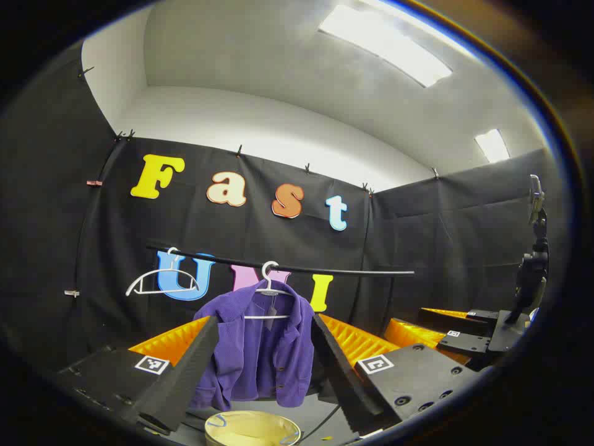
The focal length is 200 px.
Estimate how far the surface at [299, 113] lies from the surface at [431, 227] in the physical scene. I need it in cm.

Approx. 188.4 cm

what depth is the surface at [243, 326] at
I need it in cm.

Approx. 46.2 cm

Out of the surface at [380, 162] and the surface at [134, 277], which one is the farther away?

The surface at [380, 162]

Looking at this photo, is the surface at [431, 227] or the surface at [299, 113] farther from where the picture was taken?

The surface at [299, 113]

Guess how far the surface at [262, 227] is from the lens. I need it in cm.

Approx. 112.5 cm

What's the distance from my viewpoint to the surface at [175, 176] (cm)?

Approx. 96.9 cm

